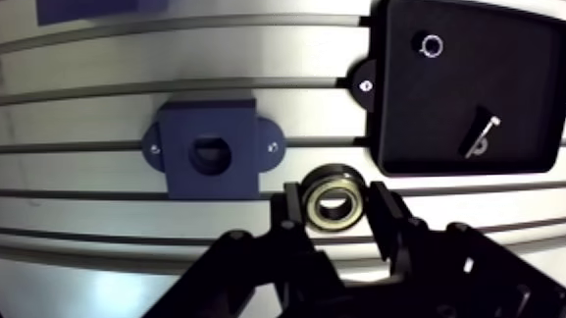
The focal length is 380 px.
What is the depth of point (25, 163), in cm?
31.7
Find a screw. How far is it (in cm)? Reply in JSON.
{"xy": [481, 132], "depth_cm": 28.9}
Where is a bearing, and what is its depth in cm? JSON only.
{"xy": [334, 180], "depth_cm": 17.3}
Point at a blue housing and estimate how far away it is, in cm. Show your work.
Pixel: (180, 159)
Endpoints: (141, 146), (285, 146)
Size in the image = 285 − 141 = 144 px
Actual size ≈ 11.8 cm
Distance = focal length × actual size ÷ size in the image = 380 × 11.8 ÷ 144 = 31.1 cm
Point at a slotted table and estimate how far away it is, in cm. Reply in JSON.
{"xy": [71, 110], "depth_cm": 29.7}
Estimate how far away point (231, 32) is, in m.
0.274
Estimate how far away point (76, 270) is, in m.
0.351
